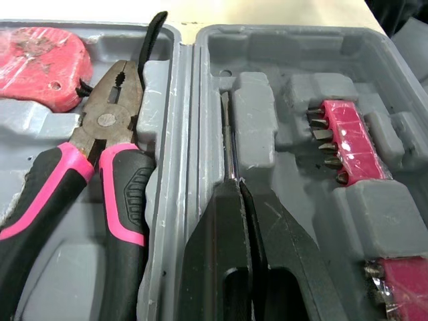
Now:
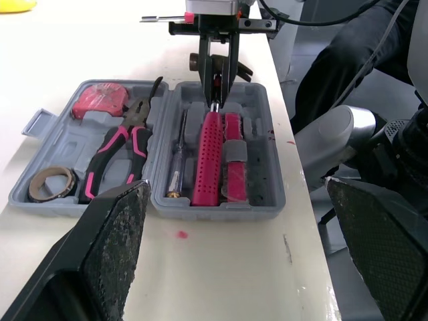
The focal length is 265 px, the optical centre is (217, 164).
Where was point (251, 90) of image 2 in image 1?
[355, 44]
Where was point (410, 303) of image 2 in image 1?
on the gripper
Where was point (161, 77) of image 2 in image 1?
[164, 14]
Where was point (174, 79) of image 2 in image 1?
[186, 23]
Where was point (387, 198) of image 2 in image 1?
on the gripper
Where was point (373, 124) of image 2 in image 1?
out of view
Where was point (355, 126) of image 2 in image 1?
out of view
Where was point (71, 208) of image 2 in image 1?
out of view
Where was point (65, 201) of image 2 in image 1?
out of view
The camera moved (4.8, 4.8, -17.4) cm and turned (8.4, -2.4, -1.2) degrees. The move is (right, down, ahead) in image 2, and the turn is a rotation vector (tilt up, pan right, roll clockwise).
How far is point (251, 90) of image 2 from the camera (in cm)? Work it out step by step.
Same point in image 1: (355, 44)
Lens distortion: small
With the camera's turn undone = (355, 44) rotated by (-8.4, 2.4, 1.2) degrees = (364, 89)
Parallax in x = 364 − 251 = 113 px
Pixels from centre = 364 − 217 = 147 px
Depth = (focal length × move right − pixels from centre × move ahead) / parallax = (265 × 4.8 − 147 × (-17.4)) / 113 = (1272 − (-2557.8)) / 113 = 3829.8 / 113 = 33.9 cm
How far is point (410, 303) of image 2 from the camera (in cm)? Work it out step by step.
Same point in image 1: it moves with the camera, so can't triangulate
Depth by eye ≈ 6.2 cm
